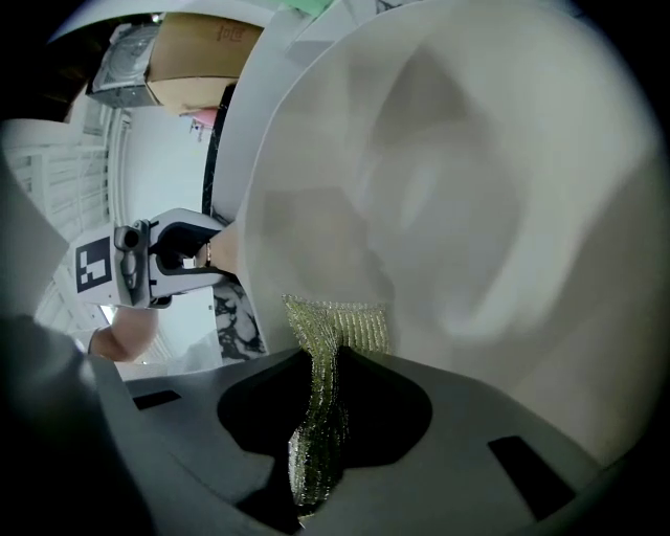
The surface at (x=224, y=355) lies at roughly 108mm from the camera.
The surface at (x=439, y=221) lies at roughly 122mm from the camera.
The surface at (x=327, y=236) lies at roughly 145mm from the camera.
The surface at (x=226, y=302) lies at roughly 160mm from the camera.
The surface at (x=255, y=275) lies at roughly 124mm from the camera.
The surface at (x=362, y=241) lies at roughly 147mm from the camera.
